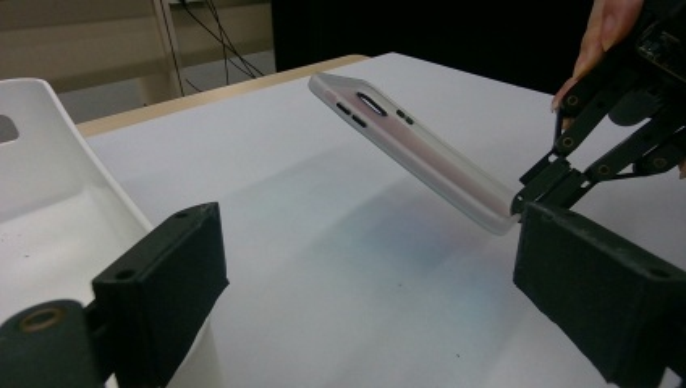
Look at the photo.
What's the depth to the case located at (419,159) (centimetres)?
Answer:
18.4cm
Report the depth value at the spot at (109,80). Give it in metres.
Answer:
1.389m
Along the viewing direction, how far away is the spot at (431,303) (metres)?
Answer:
0.216m
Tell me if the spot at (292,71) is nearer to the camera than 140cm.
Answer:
yes
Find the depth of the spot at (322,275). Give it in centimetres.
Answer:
23.0cm
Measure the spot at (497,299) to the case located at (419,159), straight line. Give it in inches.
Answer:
4.3in
